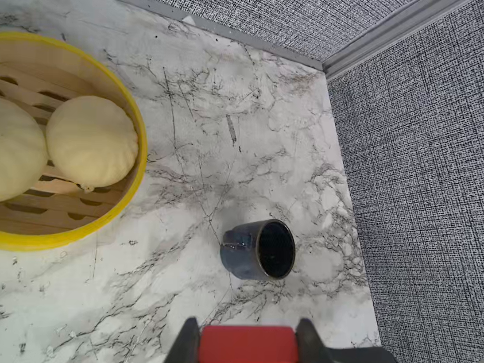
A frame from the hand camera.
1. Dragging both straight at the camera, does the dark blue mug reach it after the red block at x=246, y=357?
Yes
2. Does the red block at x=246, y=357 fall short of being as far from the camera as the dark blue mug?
Yes
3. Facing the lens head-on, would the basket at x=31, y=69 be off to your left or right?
Right
